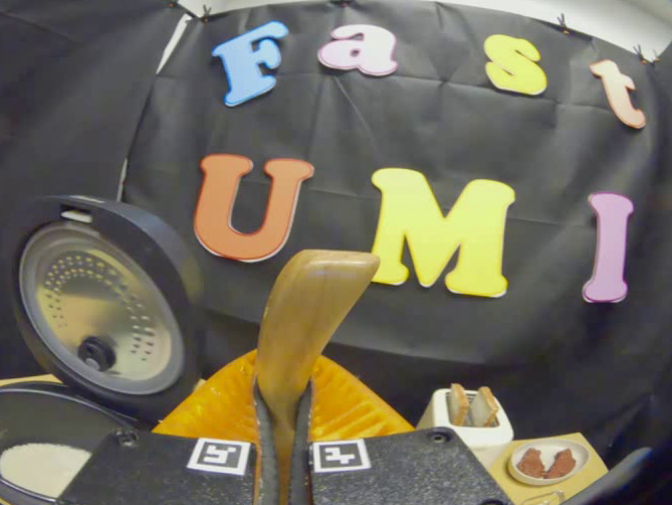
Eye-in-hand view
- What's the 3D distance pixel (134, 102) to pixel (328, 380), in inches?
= 42.1
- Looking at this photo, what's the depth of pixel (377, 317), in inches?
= 28.1
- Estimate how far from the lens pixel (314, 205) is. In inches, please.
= 29.8
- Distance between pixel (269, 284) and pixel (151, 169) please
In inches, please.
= 20.3
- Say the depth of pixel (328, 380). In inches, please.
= 4.4
